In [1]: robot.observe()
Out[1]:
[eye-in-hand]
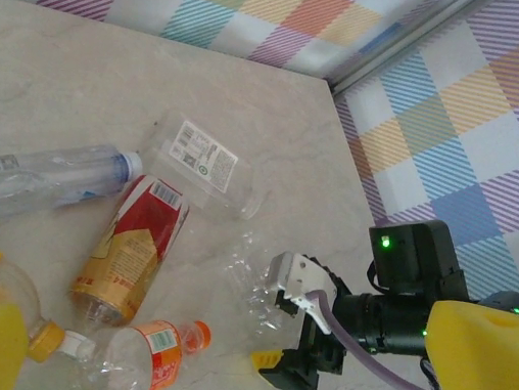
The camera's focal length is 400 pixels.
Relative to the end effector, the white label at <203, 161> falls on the left.
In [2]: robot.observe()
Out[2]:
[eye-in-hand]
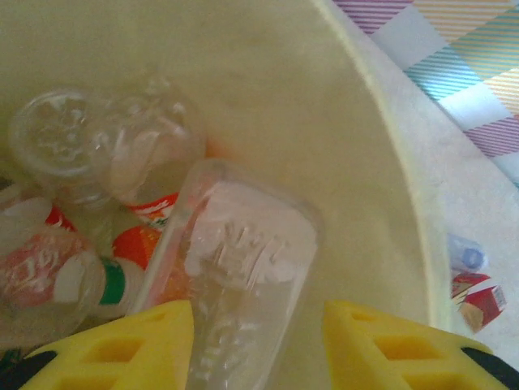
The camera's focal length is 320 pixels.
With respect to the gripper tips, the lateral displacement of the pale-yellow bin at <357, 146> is four centimetres to the right.
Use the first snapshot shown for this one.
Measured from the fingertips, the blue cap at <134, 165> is thirty-six centimetres away.
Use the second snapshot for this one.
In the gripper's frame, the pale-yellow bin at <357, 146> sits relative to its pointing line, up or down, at four centimetres up.
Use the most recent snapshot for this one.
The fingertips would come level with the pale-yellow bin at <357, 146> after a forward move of four centimetres.
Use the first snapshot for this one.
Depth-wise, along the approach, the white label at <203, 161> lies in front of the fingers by thirty-seven centimetres.
